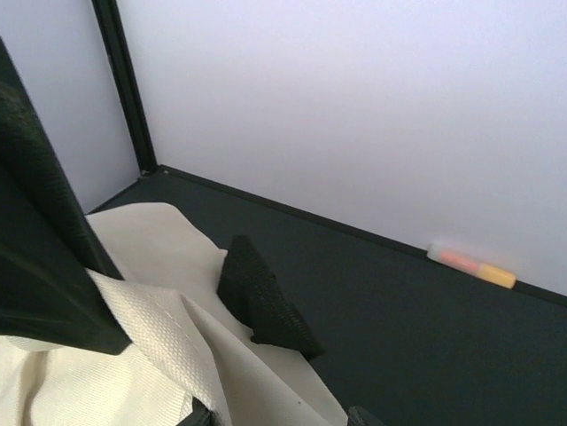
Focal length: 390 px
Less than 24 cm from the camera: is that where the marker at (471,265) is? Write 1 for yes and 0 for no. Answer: 0
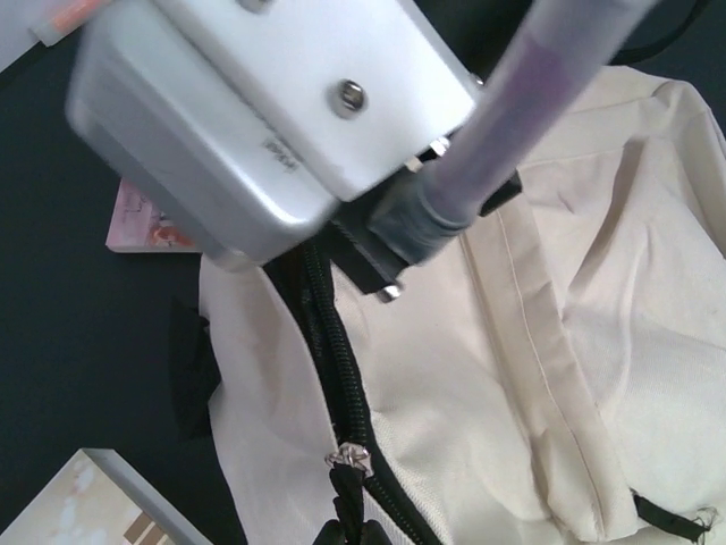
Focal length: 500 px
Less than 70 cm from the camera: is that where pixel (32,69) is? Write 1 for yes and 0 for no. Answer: 1
